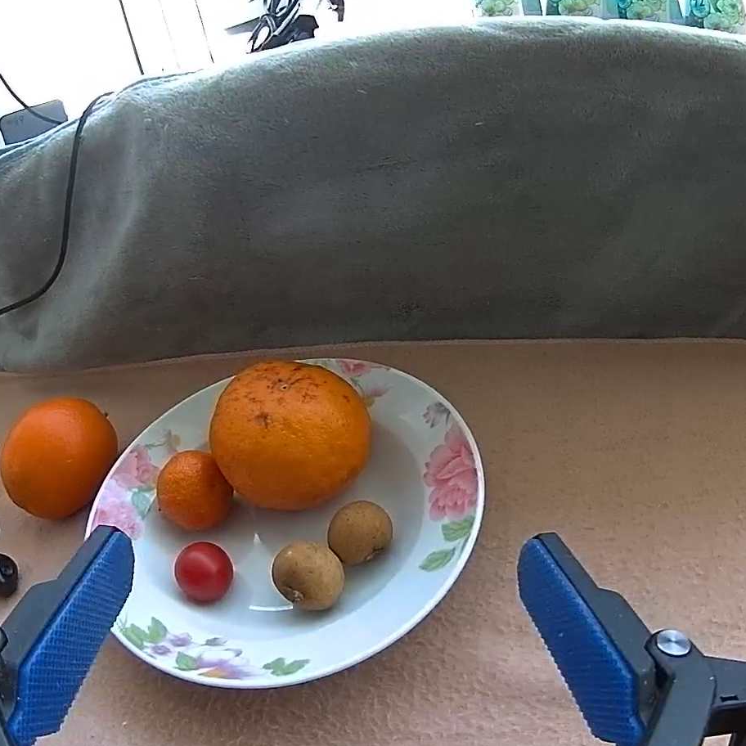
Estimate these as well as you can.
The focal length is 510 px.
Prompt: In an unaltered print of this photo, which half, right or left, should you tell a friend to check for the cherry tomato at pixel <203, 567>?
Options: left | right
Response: left

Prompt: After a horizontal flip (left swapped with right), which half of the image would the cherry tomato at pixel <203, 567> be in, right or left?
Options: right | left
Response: right

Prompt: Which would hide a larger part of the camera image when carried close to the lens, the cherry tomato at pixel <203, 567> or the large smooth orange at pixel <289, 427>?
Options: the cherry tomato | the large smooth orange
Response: the large smooth orange

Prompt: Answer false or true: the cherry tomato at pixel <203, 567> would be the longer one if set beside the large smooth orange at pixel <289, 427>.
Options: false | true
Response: false

